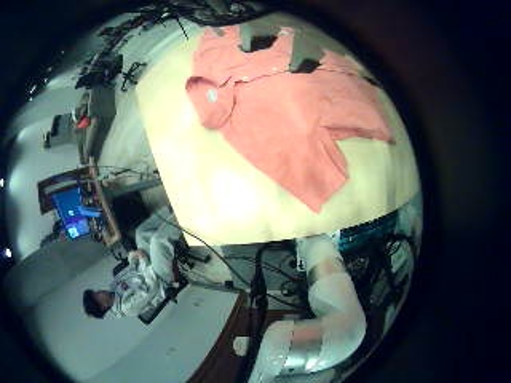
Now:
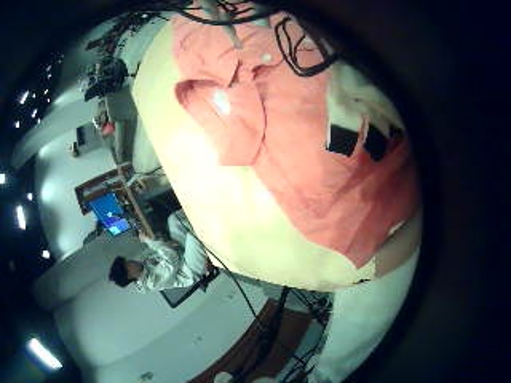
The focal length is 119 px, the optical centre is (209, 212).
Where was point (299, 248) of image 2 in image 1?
[266, 200]
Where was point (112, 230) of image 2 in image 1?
[71, 232]
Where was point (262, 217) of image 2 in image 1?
[239, 181]
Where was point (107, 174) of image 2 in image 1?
[70, 172]
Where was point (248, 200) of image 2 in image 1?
[229, 169]
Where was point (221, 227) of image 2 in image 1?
[204, 198]
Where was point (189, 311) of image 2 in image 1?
[157, 323]
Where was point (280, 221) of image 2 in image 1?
[251, 181]
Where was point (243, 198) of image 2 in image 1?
[226, 169]
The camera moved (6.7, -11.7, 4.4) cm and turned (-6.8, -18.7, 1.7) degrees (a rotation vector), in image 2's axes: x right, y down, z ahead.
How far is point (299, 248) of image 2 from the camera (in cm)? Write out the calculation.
Same point in image 1: (266, 200)
Lens distortion: too large to triangulate
Depth ≈ 15.5 cm
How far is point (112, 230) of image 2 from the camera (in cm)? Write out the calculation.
Same point in image 1: (71, 232)
Lens distortion: too large to triangulate
Depth ≈ 148.7 cm
